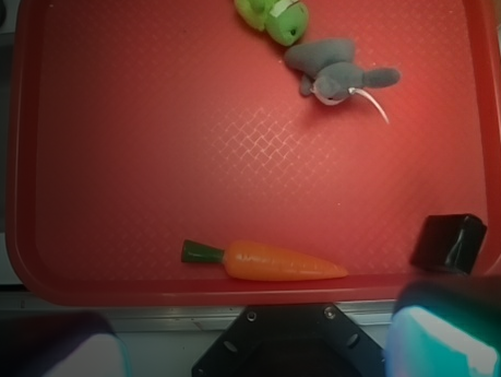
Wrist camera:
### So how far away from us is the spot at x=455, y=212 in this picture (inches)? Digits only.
11.4

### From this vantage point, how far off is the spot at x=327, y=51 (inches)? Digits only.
10.7

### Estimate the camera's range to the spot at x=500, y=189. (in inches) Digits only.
10.9

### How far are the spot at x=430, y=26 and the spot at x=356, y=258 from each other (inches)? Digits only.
8.4

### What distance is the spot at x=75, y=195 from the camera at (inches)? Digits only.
11.6

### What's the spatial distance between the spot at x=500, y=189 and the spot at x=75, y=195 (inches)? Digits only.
13.6

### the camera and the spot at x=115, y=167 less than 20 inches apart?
yes

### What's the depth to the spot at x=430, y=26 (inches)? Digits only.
12.2

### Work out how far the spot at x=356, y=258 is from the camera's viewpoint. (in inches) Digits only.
11.3

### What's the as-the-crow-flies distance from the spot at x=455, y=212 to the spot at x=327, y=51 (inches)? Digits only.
6.6

